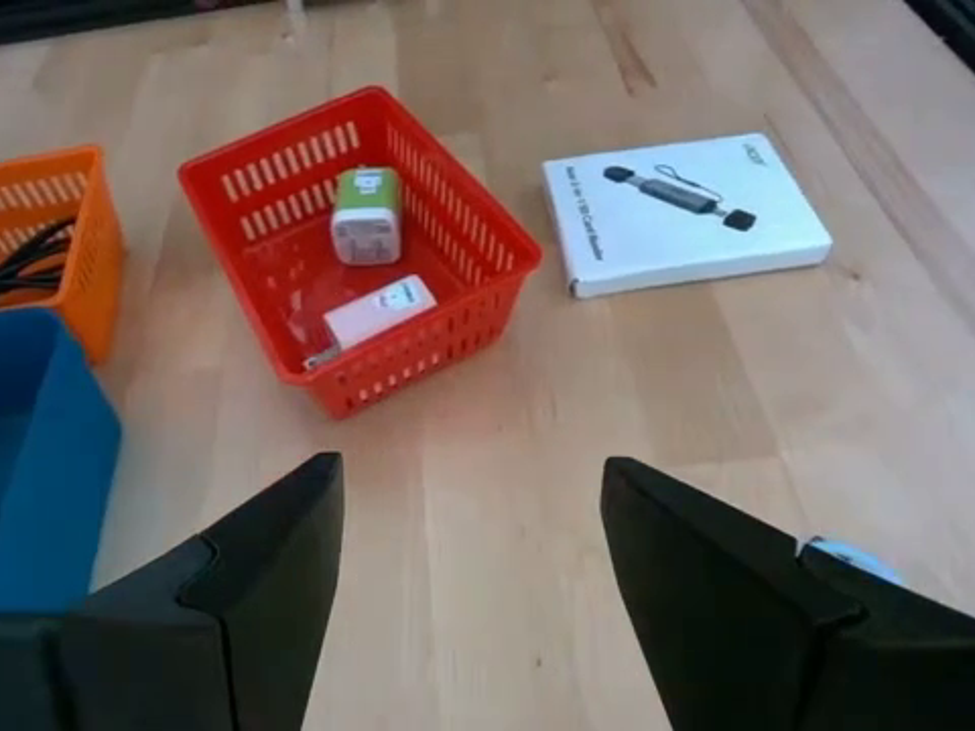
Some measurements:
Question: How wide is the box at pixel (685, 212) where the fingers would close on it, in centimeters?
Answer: around 11.7 centimeters

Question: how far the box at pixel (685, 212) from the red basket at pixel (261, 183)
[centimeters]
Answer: around 21.3 centimeters

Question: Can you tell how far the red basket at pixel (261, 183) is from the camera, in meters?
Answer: around 0.342 meters

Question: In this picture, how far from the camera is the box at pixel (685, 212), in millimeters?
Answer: around 318 millimeters

